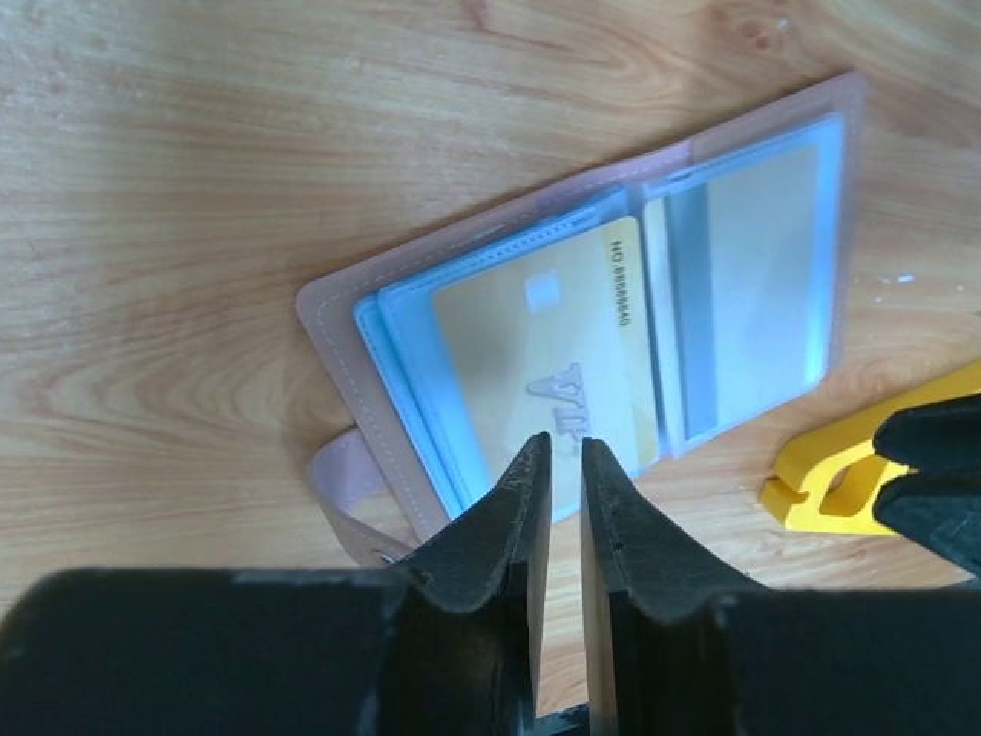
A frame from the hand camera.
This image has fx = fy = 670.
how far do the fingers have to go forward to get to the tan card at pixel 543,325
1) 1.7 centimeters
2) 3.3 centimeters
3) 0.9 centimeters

2) 3.3 centimeters

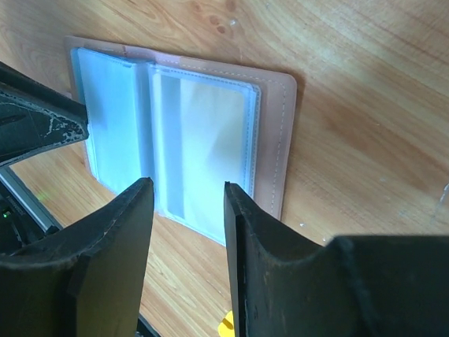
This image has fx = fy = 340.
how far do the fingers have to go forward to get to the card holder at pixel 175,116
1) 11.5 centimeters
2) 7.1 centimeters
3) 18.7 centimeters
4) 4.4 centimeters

4) 4.4 centimeters

